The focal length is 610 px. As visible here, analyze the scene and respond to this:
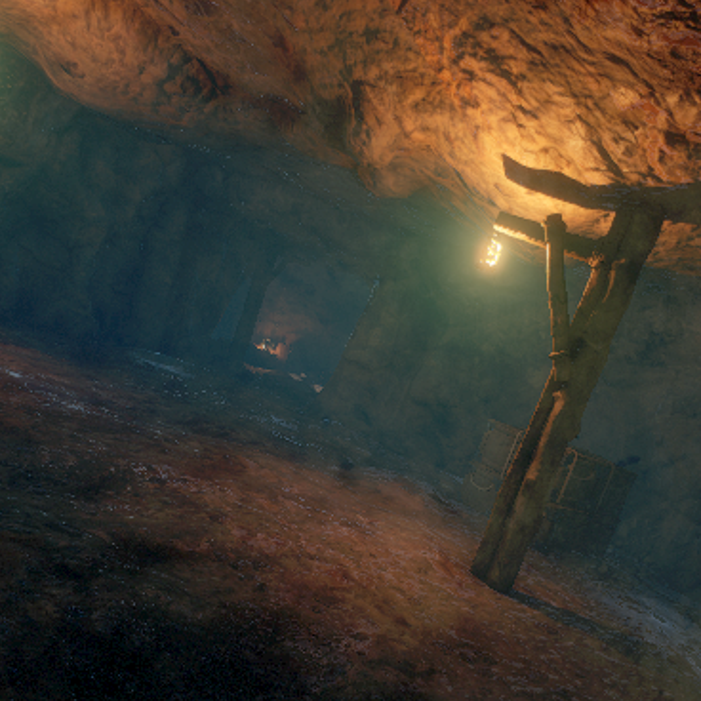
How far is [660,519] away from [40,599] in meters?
11.9

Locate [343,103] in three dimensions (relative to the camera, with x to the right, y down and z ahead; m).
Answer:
(-0.05, -3.12, 8.53)

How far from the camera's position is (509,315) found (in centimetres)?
1502

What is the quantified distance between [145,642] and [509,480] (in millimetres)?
4711

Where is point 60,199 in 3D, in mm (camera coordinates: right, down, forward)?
(-6552, -3284, 14903)

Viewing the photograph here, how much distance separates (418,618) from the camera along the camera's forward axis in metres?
5.28

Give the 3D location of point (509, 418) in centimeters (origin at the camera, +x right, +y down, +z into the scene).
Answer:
(403, 178, 1505)

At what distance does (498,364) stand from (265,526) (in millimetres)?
10939

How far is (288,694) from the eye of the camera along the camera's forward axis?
3.62 meters

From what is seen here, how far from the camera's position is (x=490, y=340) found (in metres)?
15.7

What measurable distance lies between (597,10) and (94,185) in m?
13.2

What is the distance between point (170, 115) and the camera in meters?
11.2

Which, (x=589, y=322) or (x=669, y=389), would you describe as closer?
(x=589, y=322)

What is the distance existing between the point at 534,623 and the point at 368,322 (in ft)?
35.2

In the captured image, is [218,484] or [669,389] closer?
[218,484]

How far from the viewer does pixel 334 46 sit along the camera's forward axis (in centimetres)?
750

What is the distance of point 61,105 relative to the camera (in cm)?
1336

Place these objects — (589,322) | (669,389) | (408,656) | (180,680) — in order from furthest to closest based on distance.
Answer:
(669,389)
(589,322)
(408,656)
(180,680)

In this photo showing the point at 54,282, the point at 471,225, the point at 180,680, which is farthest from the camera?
the point at 54,282

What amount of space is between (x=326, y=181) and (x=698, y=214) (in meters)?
8.75

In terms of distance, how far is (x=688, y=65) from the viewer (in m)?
4.43

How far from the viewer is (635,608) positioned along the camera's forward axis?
7932mm

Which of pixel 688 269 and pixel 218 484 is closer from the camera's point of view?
pixel 218 484
